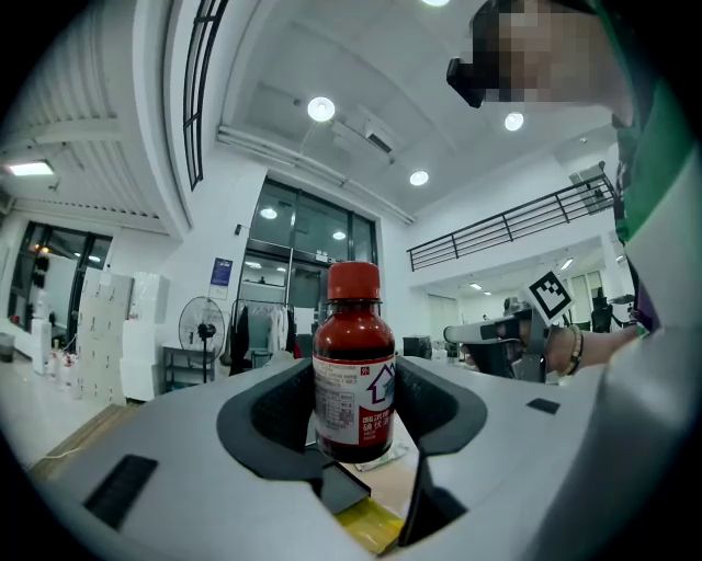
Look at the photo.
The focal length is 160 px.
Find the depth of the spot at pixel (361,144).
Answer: 357 centimetres
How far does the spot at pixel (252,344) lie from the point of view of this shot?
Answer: 268 centimetres
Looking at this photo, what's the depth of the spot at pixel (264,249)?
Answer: 324 centimetres
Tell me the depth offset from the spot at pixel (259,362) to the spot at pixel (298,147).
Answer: 116 centimetres
